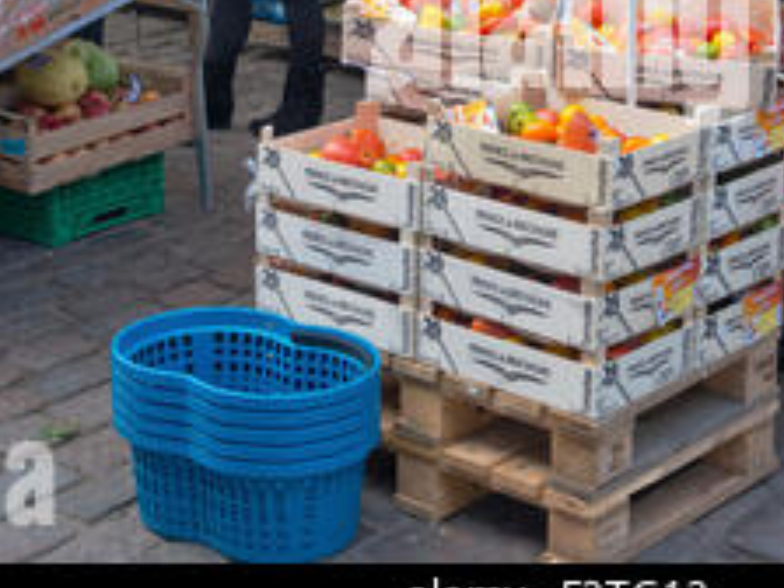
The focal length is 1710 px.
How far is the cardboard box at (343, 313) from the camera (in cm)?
397.0
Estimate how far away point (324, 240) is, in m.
3.939
